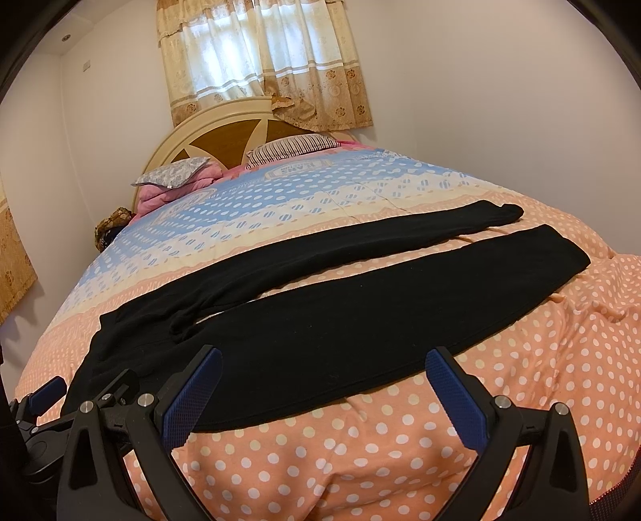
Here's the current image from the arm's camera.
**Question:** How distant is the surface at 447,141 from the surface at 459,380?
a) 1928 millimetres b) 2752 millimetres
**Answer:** a)

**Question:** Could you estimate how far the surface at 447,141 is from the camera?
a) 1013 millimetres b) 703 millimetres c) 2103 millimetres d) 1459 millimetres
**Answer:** d)

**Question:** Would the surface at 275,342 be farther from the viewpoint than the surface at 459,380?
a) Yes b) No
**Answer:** a)

